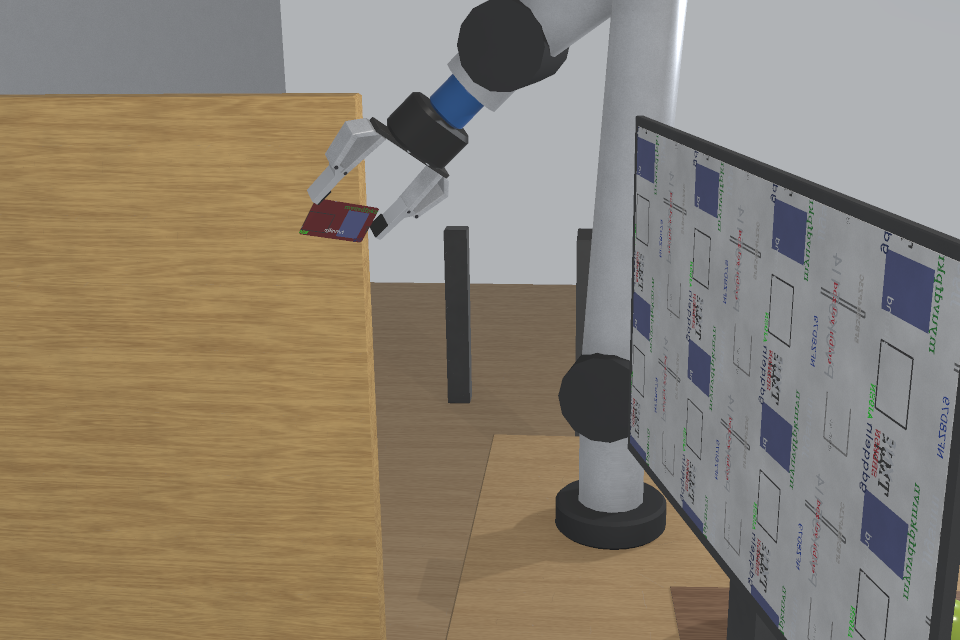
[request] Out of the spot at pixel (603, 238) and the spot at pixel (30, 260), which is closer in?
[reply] The spot at pixel (603, 238)
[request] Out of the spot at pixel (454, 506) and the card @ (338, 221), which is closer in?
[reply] The card @ (338, 221)
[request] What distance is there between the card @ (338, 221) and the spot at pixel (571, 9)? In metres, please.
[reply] 0.37 m
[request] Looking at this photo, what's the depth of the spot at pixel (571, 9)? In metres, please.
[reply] 1.21 m
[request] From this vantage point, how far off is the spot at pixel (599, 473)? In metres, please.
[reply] 1.32 m
